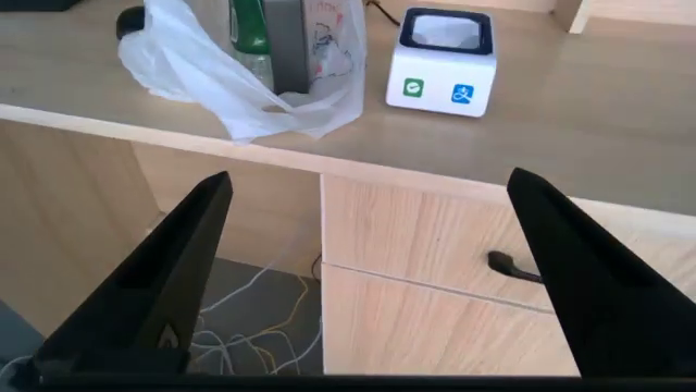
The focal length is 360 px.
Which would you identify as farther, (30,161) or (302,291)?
(302,291)

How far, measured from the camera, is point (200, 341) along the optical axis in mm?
1205

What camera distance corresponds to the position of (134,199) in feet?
3.875

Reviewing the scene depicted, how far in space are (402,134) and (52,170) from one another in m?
0.975

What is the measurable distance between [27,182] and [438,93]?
1004 millimetres

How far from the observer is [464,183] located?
0.953 ft

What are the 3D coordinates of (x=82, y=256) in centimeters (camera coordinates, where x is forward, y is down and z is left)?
(103.3, 17.6, 77.1)

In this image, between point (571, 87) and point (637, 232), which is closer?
point (637, 232)

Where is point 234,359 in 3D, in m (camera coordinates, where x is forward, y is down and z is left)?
(1.170, 0.539, 0.370)

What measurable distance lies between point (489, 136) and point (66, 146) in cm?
104.2

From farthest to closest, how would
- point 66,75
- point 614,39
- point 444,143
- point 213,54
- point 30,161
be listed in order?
1. point 30,161
2. point 614,39
3. point 66,75
4. point 444,143
5. point 213,54

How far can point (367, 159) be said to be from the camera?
0.301 meters

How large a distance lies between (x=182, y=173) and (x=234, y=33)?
35.19 inches

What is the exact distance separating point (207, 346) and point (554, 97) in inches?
48.42

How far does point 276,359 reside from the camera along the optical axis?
1169 mm

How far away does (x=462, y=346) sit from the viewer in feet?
1.430

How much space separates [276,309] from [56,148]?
80.8 cm

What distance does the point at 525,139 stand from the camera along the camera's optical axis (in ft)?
1.087

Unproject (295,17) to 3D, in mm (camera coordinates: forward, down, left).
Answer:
(283, -141, 41)

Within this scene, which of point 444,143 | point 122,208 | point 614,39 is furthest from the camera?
point 122,208

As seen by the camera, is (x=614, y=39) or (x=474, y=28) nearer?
(x=474, y=28)

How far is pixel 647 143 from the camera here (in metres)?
0.339

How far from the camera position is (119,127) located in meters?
0.339
